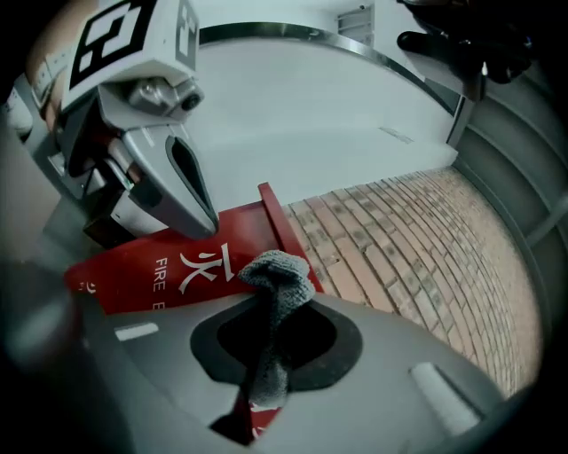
Q: What depth would a depth sensor at the camera report for the red fire extinguisher box at pixel 169,266, in centimeters? No need to be exact. Leave out the unit.
A: 12
Q: Camera-to-point at 325,233 range, in centimeters? No need to be exact. Leave out the unit.
A: 38
Q: What's the 3D distance the grey cloth at pixel 277,275 to the red fire extinguisher box at pixel 169,266, in centimeters? No need to be exact. Leave out the unit.
A: 13
Q: How much greater is the camera distance to the point at 335,175 than to the brick wall at pixel 398,256, in centimeters? No need to be exact. Leave out the unit.
A: 15
